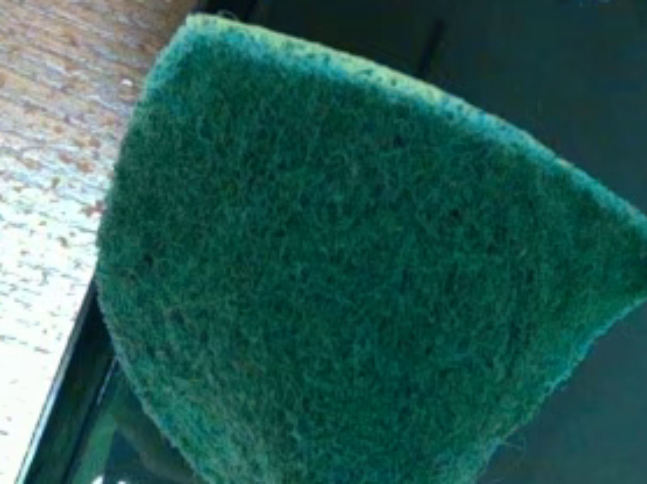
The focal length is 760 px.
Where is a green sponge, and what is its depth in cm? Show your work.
Pixel: (371, 266)
Endpoints: (147, 86), (507, 433)
Size in pixels = √((507 − 147)² + (433 − 86)²) = 500 px
True size ≈ 5.8 cm
Depth = focal length × true size / size in pixels = 760 × 5.8 / 500 = 8.8 cm
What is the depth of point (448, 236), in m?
0.083
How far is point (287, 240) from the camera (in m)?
0.084
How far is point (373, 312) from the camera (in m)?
0.083
